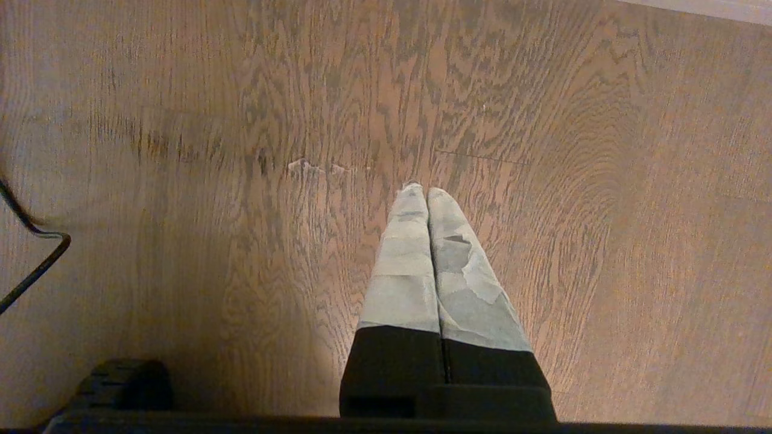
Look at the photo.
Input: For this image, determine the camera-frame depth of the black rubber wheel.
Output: Seen from the camera, the black rubber wheel lies at a depth of 48.3 centimetres.
